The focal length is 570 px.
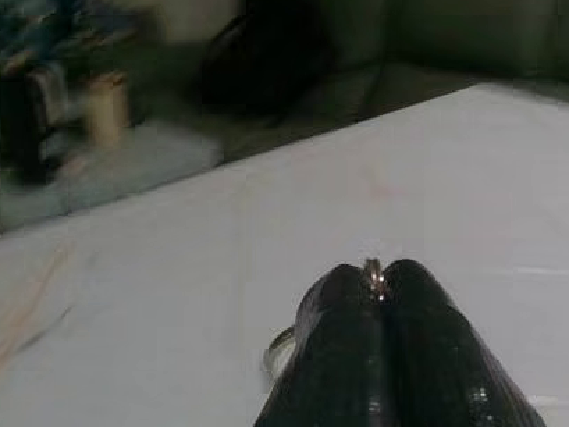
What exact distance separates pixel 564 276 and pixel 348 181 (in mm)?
182

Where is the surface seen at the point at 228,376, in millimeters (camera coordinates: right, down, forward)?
(-24, 71, 246)

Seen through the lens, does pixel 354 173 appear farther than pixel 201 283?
Yes

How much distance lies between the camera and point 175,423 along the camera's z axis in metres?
0.223

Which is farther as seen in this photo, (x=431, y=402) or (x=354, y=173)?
(x=354, y=173)

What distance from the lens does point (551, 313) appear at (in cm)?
29.1

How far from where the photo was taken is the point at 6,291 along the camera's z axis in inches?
12.11

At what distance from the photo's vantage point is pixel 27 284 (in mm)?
314

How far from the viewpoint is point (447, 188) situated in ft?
1.448

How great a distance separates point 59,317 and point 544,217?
324 millimetres

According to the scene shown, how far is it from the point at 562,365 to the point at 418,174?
0.239m

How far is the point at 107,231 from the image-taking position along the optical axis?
0.371m

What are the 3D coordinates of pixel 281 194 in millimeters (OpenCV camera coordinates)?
(-2, -14, 426)

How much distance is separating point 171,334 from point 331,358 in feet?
0.721

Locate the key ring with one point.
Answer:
[278,342]

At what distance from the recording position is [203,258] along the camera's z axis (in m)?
0.340

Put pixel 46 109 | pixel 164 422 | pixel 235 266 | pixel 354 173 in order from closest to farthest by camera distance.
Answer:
pixel 164 422, pixel 235 266, pixel 354 173, pixel 46 109

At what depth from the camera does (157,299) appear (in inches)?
11.82
